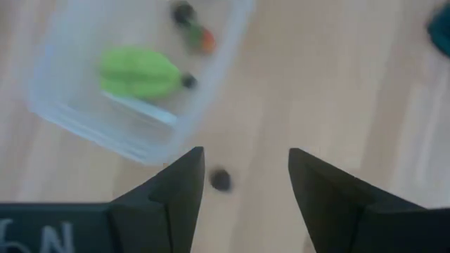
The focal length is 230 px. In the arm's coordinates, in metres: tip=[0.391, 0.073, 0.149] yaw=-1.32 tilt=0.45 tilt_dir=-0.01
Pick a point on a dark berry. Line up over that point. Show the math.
Dark berry: at (221, 180)
Spot straight below the gripper: (216, 150)
Gap right in the image ≈ 0.006 m
Gap up in the image ≈ -0.034 m
Image right, in the arm's axes = (cos(yaw), sin(yaw)) = (cos(-1.32), sin(-1.32)) = (0.248, -0.969)
Image up, in the arm's axes = (-sin(yaw), cos(yaw)) = (0.969, 0.248)
Move = gap right × image right + gap up × image up = 0.006 × (0.248, -0.969) + (-0.034) × (0.969, 0.248) = (-0.031, -0.014) m
Target = tip + move = (0.391, 0.073) + (-0.031, -0.014) = (0.360, 0.059) m
Length of the move = √((-0.031)² + (-0.014)²) = 0.034 m
Lined up before the move (within 0.02 m)? 0.034 ≥ 0.02, so no
